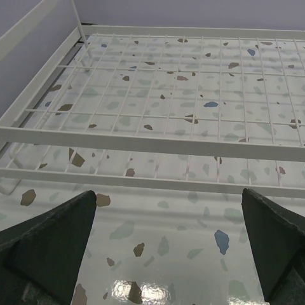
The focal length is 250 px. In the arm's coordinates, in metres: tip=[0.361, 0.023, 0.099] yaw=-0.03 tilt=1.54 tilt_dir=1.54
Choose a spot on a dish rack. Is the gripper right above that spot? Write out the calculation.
Dish rack: at (179, 147)
Spot straight below the gripper: (177, 248)
Offset right in the image ≈ 0.006 m
Offset up in the image ≈ 0.045 m
Image right, in the arm's axes = (cos(yaw), sin(yaw)) = (cos(-0.03), sin(-0.03)) = (1.000, -0.030)
Image up, in the arm's axes = (-sin(yaw), cos(yaw)) = (0.030, 1.000)
Move = offset right × image right + offset up × image up = 0.006 × (1.000, -0.030) + 0.045 × (0.030, 1.000) = (0.007, 0.045) m
New position = tip + move = (0.361, 0.023) + (0.007, 0.045) = (0.368, 0.068) m
Length of the move = √(0.007² + 0.045²) = 0.046 m
Lined up (within 0.02 m)? 0.046 ≥ 0.02, so no
